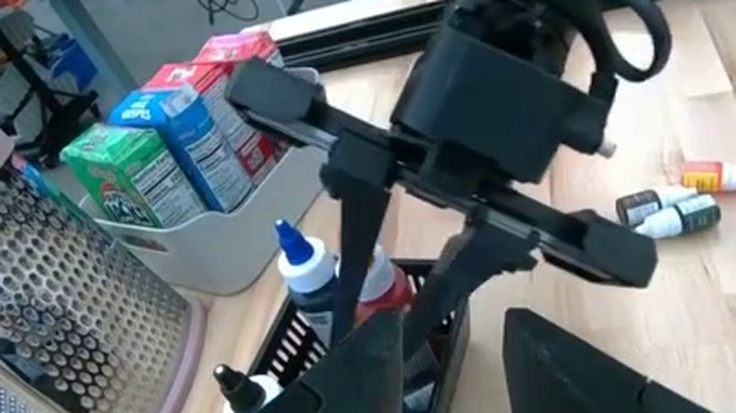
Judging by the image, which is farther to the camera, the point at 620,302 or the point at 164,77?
the point at 164,77

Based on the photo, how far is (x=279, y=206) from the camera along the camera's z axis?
0.47 meters

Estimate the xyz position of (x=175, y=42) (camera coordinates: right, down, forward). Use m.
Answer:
(-1.074, -0.918, 3.425)

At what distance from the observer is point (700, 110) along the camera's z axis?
431 mm

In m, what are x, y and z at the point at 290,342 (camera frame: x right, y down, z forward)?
(-0.046, 0.082, 0.352)

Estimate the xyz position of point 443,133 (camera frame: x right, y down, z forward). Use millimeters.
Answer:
(25, -24, 196)

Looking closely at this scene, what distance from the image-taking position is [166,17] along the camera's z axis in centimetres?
375.9

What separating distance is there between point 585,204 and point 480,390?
15.6 cm

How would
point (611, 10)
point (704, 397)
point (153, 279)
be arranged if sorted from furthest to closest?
point (611, 10) → point (153, 279) → point (704, 397)

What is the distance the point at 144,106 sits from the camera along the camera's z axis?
443 millimetres

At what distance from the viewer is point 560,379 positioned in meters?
0.07

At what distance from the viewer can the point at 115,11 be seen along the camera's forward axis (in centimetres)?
417.5

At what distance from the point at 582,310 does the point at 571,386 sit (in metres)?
0.29

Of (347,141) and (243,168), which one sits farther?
(243,168)

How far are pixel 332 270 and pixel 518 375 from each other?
224 millimetres

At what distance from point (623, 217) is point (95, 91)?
3365mm

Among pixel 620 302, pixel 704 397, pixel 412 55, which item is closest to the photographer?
pixel 704 397

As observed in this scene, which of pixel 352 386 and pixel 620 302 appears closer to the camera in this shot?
pixel 352 386

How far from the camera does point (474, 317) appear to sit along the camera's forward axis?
36.6 centimetres

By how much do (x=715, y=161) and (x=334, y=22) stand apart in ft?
1.68

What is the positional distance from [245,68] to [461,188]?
0.306ft

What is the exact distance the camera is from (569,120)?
179 millimetres

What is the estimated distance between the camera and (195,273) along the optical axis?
0.45 meters
